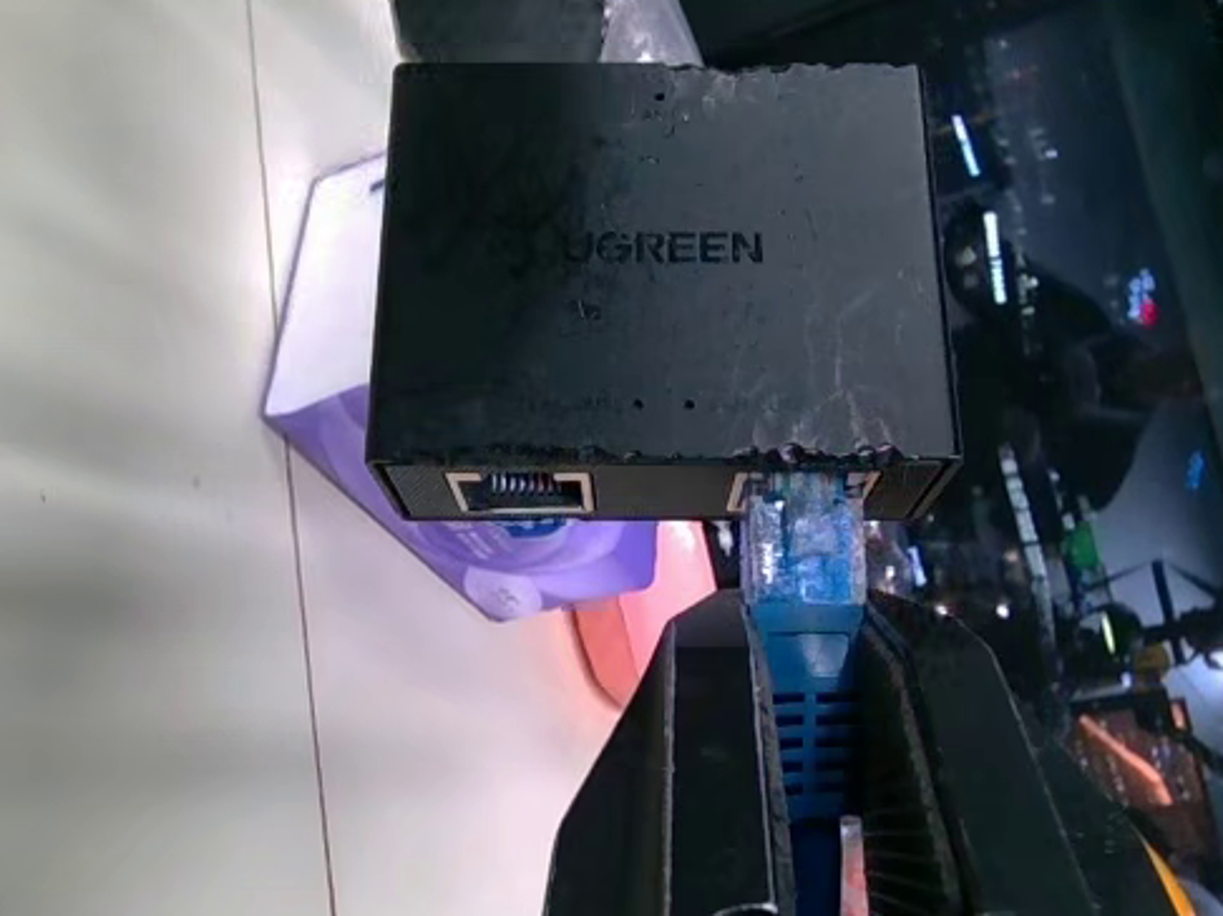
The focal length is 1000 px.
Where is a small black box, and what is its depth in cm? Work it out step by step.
Location: (660, 290)
Edges: (381, 291), (939, 291)
Apparent size = 939 - 381 = 558 px
True size ≈ 5.6 cm
Depth = focal length · true size / apparent size = 1000 · 5.6 / 558 = 10.0 cm
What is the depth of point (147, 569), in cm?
22.1
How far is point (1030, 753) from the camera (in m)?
0.069
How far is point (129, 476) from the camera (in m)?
0.223
